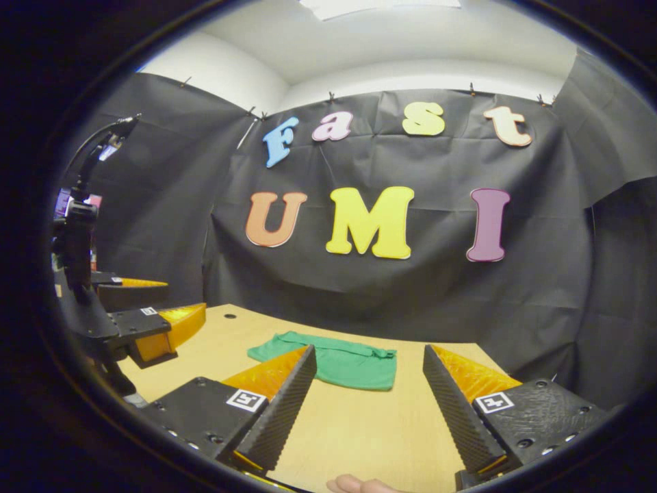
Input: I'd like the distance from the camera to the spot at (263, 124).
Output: ~1.284 meters
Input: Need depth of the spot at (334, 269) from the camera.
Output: ~0.884 meters
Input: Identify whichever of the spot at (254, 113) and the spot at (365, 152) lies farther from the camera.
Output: The spot at (254, 113)
